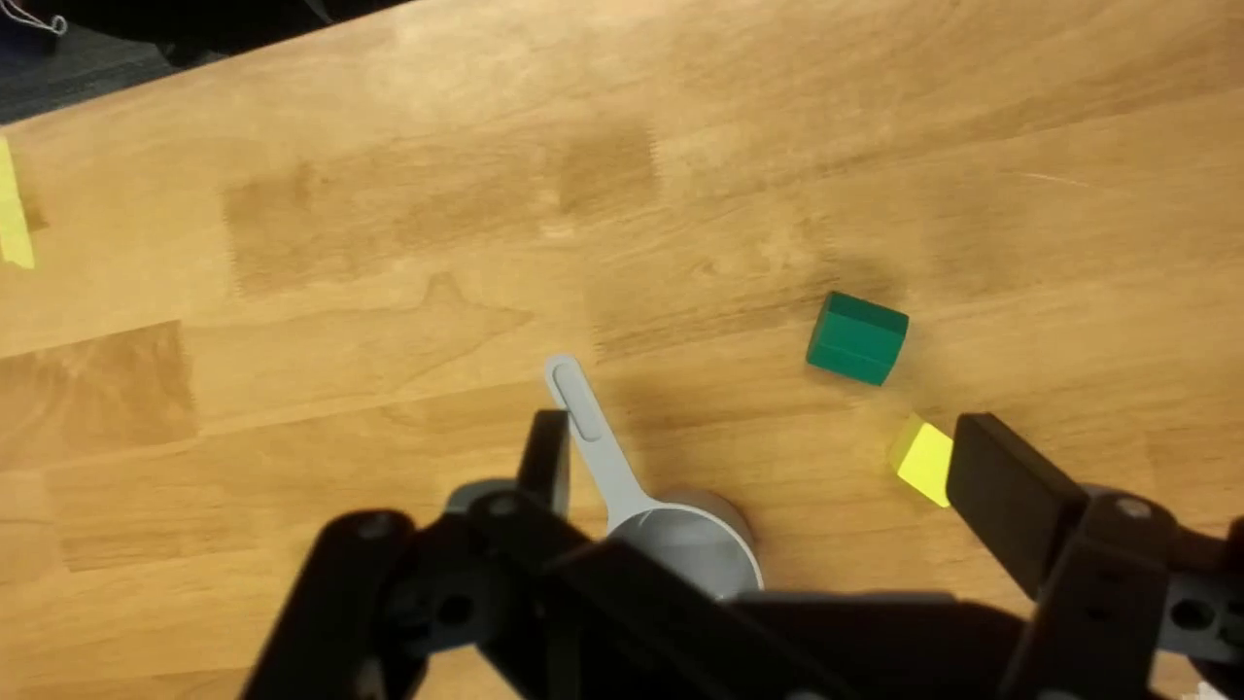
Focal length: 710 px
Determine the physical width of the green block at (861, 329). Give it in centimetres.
Looks like 4.0 centimetres.
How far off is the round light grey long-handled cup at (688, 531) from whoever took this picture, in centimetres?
Close to 39.3 centimetres.
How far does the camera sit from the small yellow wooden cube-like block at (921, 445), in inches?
Estimated at 13.2 inches.
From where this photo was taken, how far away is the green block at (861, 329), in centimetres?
The green block at (861, 329) sits about 33.2 centimetres away.
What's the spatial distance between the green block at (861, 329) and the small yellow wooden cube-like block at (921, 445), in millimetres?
I'd say 62 millimetres.
